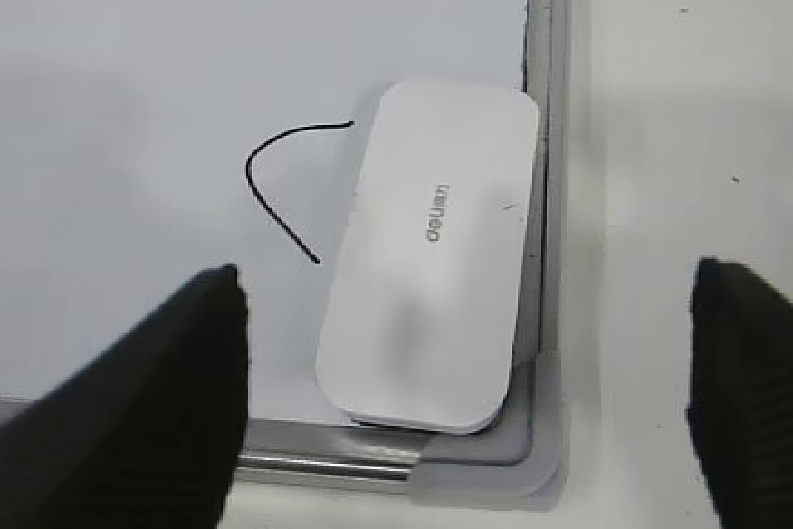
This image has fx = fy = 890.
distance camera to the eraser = 30.0 cm
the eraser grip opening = 6.3 cm
